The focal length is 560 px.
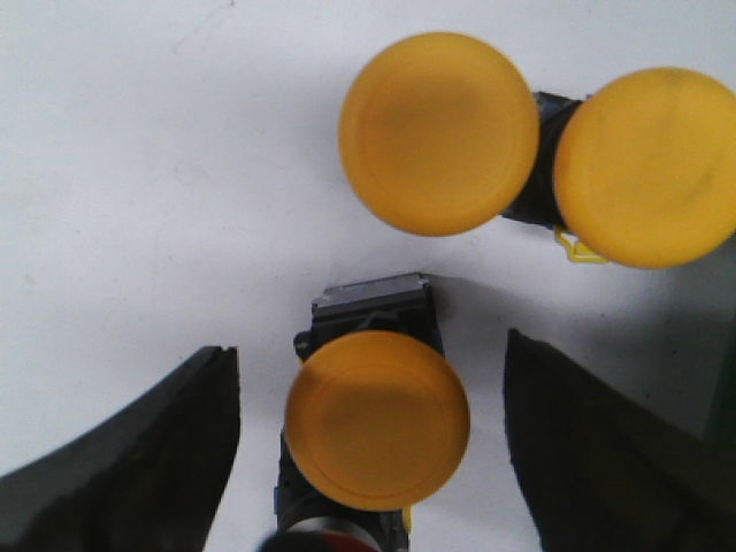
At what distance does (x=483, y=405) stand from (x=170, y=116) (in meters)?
0.14

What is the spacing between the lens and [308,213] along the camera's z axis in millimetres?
184

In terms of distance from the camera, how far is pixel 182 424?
8.8cm

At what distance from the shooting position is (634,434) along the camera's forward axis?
79 mm

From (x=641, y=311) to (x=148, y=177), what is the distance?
16.6 centimetres

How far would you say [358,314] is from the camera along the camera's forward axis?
6.13 inches

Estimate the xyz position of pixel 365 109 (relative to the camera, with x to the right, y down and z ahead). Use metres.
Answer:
(-0.001, -0.026, 0.106)

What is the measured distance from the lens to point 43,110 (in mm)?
182

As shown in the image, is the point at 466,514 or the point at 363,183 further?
the point at 466,514

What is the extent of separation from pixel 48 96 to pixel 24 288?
2.52 inches

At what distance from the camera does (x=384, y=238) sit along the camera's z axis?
185 mm

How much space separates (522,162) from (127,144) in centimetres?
13.2

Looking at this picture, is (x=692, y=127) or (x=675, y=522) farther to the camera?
(x=692, y=127)

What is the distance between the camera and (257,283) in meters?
0.19

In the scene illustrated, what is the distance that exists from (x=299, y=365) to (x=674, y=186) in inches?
5.07

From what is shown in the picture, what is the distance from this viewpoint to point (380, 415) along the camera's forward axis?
11.4 centimetres

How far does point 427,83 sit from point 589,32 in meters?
0.10

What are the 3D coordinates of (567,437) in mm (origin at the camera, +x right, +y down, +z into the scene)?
(33, 31, 94)

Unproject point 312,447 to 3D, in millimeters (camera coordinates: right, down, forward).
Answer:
(-12, 40, 116)

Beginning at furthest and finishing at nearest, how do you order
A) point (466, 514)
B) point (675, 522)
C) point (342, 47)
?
point (466, 514) > point (342, 47) > point (675, 522)

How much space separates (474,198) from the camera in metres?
0.11

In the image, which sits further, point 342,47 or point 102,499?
point 342,47

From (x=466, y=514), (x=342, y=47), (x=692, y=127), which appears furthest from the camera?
(x=466, y=514)
